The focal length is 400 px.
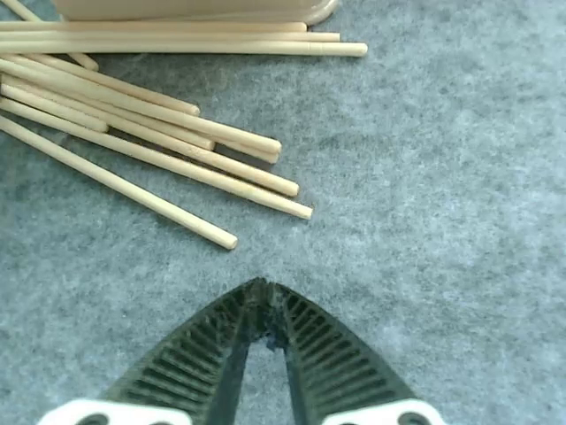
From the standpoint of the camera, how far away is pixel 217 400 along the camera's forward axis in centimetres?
8.5

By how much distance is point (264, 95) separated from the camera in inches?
7.09

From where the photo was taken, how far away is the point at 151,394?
0.08m

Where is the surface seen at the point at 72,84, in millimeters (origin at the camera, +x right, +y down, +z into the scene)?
(-102, -59, 186)

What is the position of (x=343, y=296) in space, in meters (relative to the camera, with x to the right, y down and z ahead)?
(0.019, 0.031, 0.147)

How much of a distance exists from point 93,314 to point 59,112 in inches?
3.73

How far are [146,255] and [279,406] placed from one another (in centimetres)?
7.8

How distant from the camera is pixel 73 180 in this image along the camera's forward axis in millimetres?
178

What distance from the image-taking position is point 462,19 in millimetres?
179

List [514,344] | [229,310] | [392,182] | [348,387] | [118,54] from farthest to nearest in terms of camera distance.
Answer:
1. [118,54]
2. [392,182]
3. [514,344]
4. [229,310]
5. [348,387]

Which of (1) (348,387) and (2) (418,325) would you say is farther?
(2) (418,325)

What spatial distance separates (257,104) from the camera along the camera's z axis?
17.9 centimetres

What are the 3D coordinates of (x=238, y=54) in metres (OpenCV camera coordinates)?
(-0.026, -0.075, 0.189)

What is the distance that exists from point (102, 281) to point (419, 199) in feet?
0.43

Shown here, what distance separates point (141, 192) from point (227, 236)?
0.04 metres

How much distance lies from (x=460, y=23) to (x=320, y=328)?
0.15 meters

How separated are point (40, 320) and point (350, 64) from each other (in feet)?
0.55

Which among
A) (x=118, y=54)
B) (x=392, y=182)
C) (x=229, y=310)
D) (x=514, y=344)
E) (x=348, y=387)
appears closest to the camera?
(x=348, y=387)

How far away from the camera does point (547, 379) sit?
130mm

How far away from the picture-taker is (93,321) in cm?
15.5

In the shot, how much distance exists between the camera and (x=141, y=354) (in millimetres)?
149

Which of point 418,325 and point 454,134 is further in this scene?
point 454,134

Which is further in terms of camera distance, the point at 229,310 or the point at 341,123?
the point at 341,123
